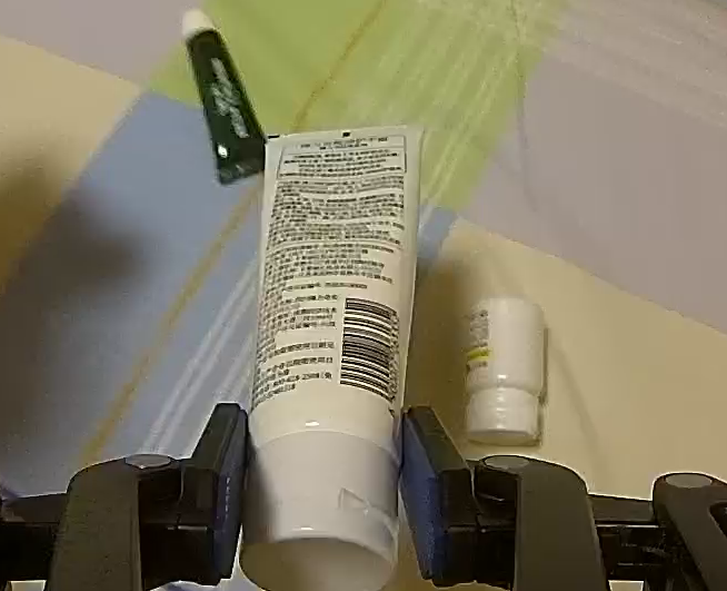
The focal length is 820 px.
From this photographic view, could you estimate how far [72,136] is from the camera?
32.2 centimetres

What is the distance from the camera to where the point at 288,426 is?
0.414 ft

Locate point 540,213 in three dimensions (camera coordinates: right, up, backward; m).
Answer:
(0.069, 0.031, -0.316)

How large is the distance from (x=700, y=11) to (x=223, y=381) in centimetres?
27.5

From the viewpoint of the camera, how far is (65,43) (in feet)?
1.112

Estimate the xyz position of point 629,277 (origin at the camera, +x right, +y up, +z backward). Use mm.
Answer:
(102, 6, -307)

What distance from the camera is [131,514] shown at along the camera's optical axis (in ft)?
0.274

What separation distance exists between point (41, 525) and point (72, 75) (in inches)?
11.37

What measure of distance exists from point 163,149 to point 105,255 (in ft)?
0.163

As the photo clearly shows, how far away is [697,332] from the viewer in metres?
0.300

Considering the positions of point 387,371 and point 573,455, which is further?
point 573,455

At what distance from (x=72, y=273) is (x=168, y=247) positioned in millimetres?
38

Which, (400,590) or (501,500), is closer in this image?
(501,500)

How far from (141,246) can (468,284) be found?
0.404 ft

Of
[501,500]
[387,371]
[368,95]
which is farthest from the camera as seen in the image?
[368,95]

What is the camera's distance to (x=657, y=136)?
0.330 metres

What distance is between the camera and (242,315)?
0.299 meters

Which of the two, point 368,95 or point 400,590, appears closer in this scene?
point 400,590

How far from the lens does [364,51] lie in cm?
34.1

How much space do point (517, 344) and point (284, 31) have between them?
170 mm

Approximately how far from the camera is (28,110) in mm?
326

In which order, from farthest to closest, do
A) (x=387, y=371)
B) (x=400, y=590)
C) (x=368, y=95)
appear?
(x=368, y=95) → (x=400, y=590) → (x=387, y=371)

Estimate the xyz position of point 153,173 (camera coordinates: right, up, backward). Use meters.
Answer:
(-0.082, 0.048, -0.317)
